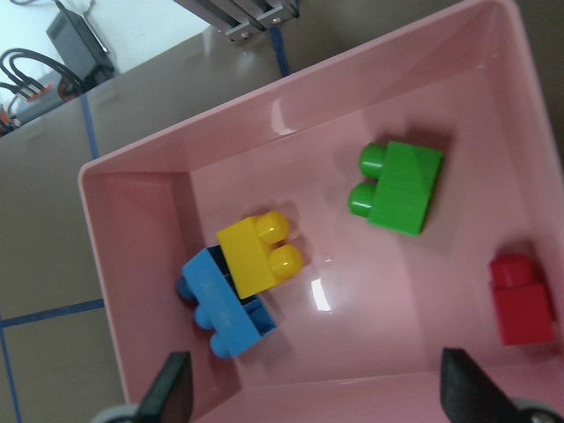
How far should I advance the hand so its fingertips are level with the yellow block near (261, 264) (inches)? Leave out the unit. 7.3
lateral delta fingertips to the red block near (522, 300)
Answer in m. 0.147 to the right
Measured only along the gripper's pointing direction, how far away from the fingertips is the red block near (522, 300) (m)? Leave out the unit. 0.112
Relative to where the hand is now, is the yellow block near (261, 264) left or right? left
